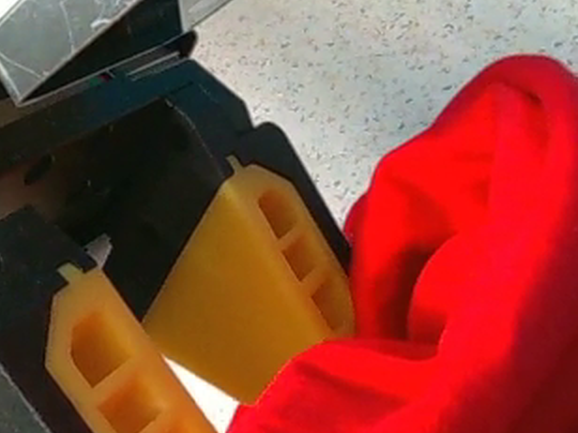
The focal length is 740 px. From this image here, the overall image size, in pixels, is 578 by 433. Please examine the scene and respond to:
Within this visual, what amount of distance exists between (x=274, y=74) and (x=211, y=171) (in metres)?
0.309

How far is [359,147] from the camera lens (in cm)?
38.2

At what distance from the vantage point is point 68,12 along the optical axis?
0.090 m

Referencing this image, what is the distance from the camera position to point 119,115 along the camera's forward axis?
14.2 cm

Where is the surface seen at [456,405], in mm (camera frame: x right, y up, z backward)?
(18, -20, -81)

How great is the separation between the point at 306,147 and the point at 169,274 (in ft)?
0.789

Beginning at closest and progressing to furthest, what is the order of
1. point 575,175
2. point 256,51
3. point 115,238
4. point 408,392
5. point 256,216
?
point 408,392, point 575,175, point 256,216, point 115,238, point 256,51

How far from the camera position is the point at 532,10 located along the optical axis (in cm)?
37.6

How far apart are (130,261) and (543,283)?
0.347ft

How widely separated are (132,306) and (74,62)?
0.210 ft

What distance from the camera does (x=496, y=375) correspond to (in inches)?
3.34

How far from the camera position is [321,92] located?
16.61 inches

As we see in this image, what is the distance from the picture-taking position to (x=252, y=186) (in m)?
0.156

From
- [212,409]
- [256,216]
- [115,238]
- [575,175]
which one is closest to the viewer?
[575,175]

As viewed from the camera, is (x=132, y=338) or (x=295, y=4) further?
(x=295, y=4)

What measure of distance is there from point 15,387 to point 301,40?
0.386 meters

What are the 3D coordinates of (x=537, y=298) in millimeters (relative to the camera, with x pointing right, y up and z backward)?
(30, -10, -94)

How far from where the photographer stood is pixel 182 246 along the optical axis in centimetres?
16.4

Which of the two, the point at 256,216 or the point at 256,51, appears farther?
the point at 256,51

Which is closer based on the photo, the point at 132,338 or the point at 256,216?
the point at 132,338

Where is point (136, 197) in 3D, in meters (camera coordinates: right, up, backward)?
(-0.035, 0.004, -0.167)

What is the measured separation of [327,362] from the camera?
0.092 metres

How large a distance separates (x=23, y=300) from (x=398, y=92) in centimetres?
30.9
